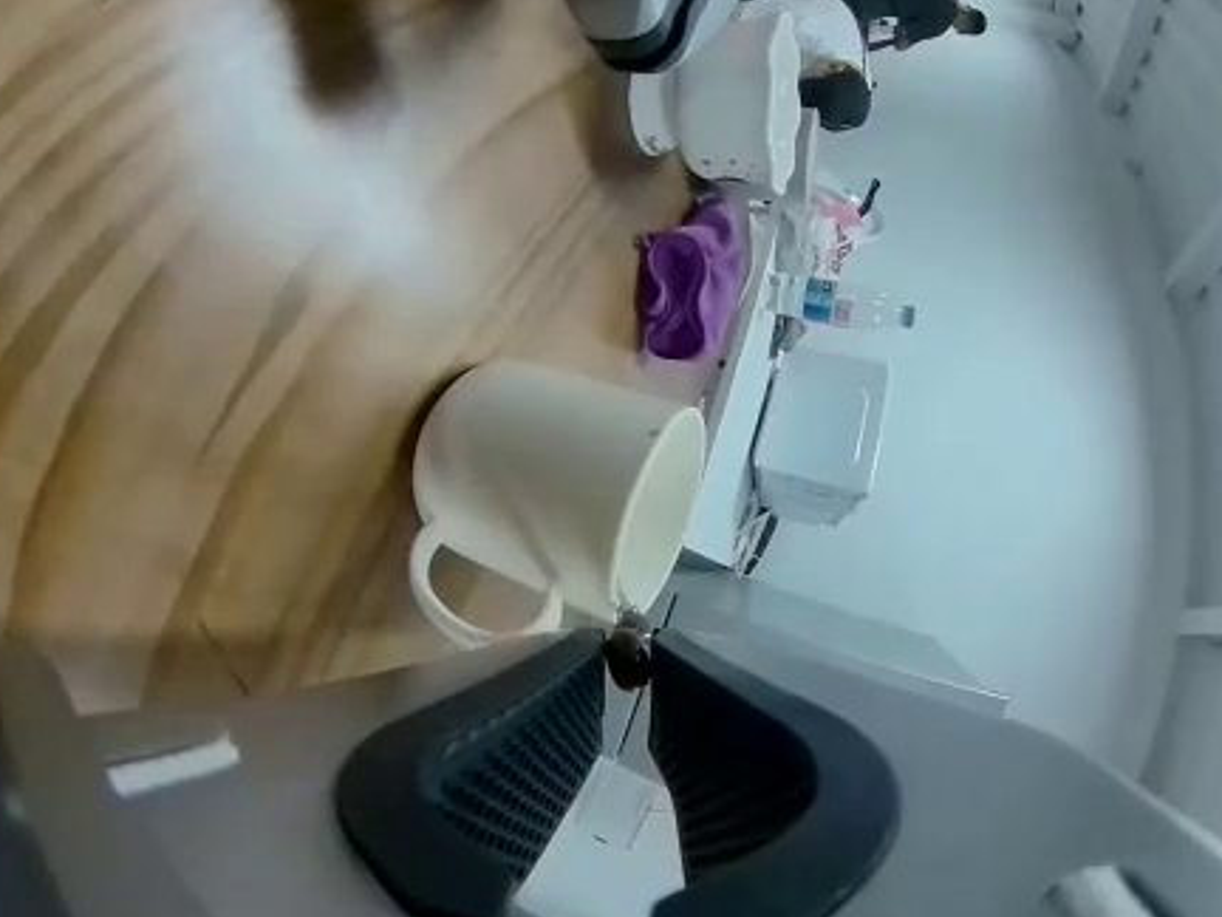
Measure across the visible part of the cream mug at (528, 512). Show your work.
Actual size ≈ 10.5 cm
Endpoints: (415, 486), (680, 547)
Size in the image = √((680 - 415)² + (547 - 486)²) = 272 px
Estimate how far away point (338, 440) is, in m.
0.120
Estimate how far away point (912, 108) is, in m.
1.816
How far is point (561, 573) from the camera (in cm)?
12.2
